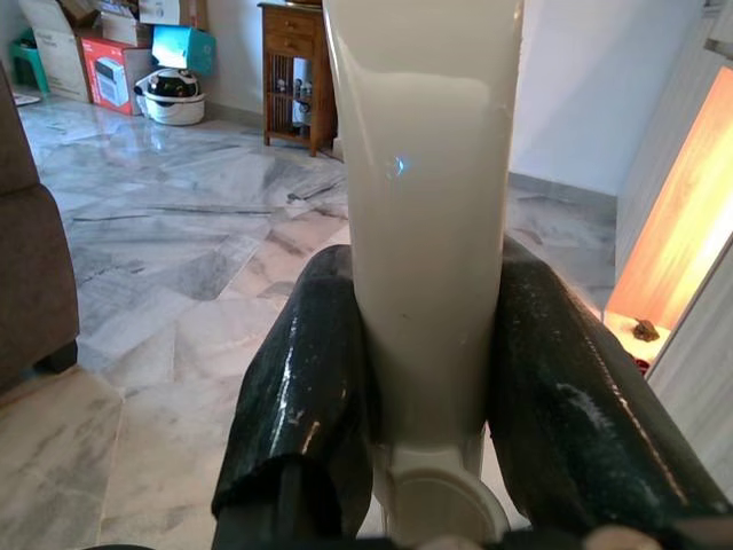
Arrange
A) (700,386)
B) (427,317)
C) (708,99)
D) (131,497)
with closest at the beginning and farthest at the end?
1. (427,317)
2. (700,386)
3. (131,497)
4. (708,99)

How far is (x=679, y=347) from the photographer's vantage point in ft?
2.550

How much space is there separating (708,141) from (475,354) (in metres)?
1.422

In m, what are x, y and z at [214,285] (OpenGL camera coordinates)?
(-0.460, -0.048, -1.400)

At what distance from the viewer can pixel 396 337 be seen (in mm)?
63

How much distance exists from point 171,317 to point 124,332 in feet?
0.392

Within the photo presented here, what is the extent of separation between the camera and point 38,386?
1029 mm

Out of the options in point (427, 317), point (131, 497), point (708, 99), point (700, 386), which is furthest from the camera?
point (708, 99)

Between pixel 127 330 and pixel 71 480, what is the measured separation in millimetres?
419

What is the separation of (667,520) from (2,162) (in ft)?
3.375

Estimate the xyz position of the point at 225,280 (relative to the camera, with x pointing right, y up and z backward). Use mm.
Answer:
(-439, -32, -1433)

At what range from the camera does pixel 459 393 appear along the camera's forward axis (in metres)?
0.066

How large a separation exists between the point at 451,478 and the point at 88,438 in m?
1.086

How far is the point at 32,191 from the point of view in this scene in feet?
2.803

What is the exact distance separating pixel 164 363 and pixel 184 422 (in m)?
0.197

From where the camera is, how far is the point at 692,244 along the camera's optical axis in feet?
4.173

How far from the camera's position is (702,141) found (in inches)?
46.22

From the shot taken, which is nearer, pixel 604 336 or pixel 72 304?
pixel 604 336

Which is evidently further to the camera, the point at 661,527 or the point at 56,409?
the point at 56,409

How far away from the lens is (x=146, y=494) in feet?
2.811

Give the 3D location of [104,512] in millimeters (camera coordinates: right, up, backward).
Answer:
(-470, -433, -827)

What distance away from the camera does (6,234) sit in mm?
822

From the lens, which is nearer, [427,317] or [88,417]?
[427,317]
